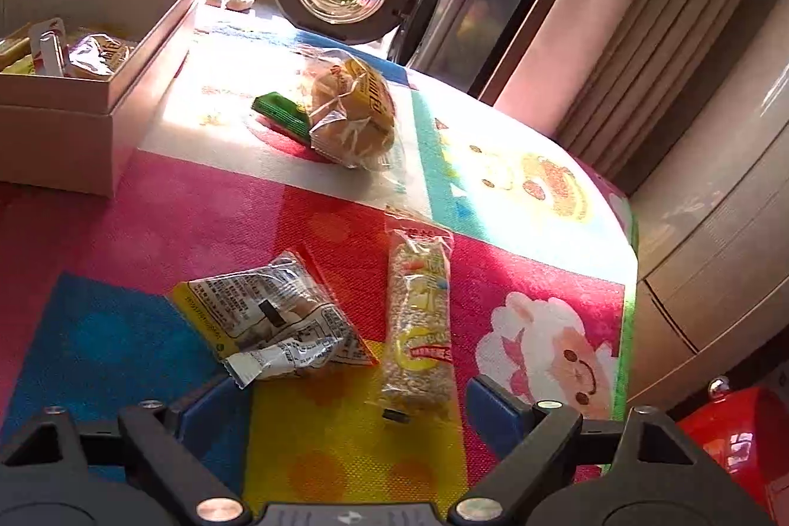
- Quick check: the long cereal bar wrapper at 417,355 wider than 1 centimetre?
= yep
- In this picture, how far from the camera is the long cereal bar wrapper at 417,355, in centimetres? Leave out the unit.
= 18.9
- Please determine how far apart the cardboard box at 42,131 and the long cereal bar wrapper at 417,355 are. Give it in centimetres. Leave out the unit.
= 21.0
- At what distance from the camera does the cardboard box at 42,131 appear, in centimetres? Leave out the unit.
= 17.0
